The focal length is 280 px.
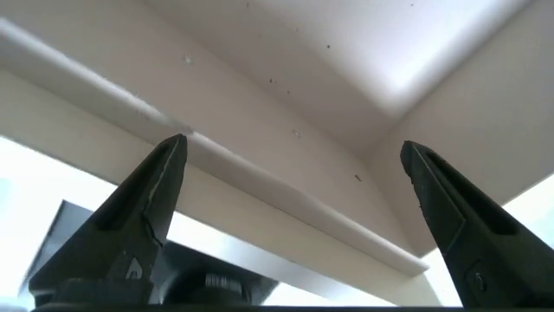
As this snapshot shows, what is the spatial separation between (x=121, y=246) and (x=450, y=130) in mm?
243

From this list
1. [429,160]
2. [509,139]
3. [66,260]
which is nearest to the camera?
[66,260]

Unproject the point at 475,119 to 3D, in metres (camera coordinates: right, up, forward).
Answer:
(0.152, 0.027, 0.218)

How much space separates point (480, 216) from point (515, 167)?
128 mm

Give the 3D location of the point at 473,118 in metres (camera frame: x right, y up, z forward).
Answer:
(0.151, 0.028, 0.220)

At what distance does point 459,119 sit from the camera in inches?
9.07

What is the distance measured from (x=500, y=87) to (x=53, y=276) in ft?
0.900

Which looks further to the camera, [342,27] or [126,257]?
[342,27]

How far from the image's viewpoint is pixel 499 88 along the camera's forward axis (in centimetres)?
21.3

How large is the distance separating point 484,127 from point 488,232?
6.41 inches

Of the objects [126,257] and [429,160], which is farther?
[429,160]

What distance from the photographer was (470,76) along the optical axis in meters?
0.238

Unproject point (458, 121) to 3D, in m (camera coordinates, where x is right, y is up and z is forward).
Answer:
(0.146, 0.026, 0.229)

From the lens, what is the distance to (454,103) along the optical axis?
0.787 feet

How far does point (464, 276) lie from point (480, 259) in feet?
0.034

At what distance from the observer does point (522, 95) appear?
0.196m

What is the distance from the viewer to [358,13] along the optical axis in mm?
225

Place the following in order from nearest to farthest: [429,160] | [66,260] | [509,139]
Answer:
[66,260], [429,160], [509,139]

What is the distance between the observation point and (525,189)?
171 mm

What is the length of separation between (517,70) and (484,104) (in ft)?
0.097

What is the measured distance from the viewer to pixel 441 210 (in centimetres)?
10.2

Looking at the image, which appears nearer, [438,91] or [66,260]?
[66,260]

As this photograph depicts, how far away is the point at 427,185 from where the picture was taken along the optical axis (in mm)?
109
